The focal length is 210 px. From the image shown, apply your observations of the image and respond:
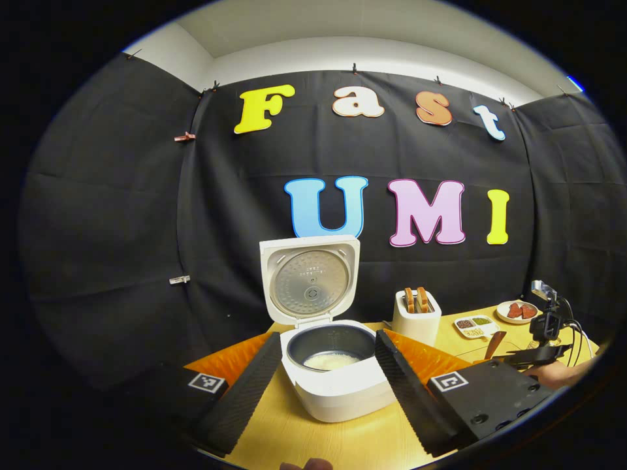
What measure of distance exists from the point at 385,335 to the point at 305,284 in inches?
14.60

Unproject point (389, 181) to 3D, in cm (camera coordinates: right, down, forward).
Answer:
(29.9, -24.4, 76.4)

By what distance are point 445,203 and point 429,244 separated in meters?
0.210

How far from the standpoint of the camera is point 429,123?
0.717 m

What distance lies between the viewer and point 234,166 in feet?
2.688

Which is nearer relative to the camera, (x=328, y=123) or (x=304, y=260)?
(x=304, y=260)

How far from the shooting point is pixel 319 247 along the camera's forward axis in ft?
1.530

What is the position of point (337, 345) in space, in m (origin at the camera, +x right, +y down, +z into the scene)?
(0.064, 0.346, 0.499)

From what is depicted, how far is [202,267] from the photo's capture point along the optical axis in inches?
32.57

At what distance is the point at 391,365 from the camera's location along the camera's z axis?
0.307 ft

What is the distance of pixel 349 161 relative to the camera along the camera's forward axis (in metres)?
0.776

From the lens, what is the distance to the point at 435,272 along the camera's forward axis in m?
0.755

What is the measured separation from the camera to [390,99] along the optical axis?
72.9 cm

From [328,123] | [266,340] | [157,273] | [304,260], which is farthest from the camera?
[328,123]

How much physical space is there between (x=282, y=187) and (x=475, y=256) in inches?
35.78

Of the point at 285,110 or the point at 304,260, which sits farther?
the point at 285,110

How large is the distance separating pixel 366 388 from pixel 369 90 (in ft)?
3.851

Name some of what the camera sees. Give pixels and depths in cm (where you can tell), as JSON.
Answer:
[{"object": "white toaster", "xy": [417, 317], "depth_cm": 48.2}, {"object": "dark inner pot", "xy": [330, 346], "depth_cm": 50.1}, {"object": "rice cooker", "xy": [336, 385], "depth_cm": 24.4}, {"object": "wooden table", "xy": [309, 437]}]
